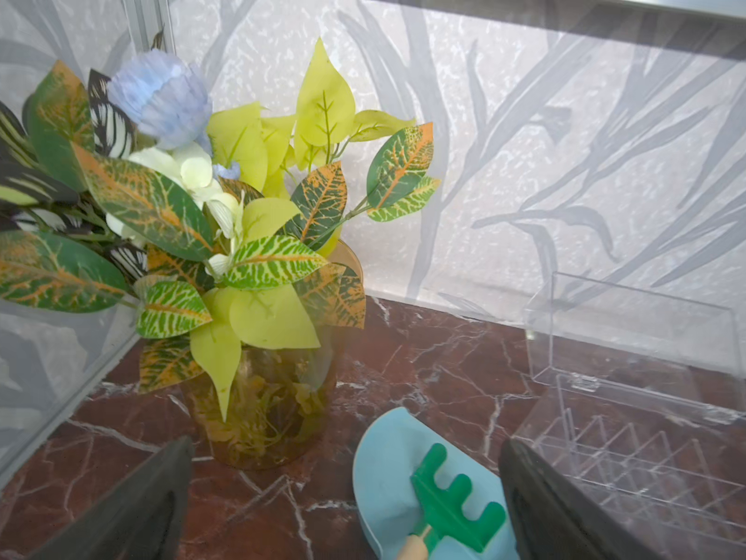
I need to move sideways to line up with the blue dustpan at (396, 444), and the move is 5.4 cm to the right.
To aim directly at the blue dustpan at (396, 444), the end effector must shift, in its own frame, down.
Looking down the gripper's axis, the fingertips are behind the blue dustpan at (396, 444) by 15.1 cm.
